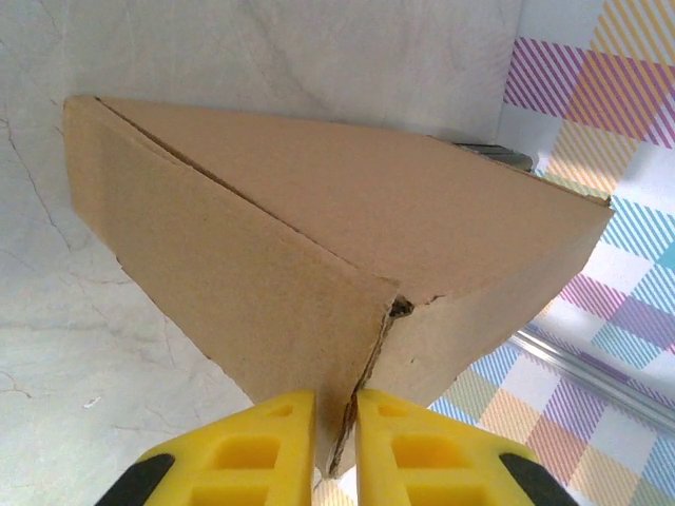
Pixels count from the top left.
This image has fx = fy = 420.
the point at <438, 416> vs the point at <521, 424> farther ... the point at <521, 424>
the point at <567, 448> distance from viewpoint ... 0.77 m
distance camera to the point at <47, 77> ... 0.15 m
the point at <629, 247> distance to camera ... 0.58 m
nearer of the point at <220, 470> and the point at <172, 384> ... the point at <220, 470>
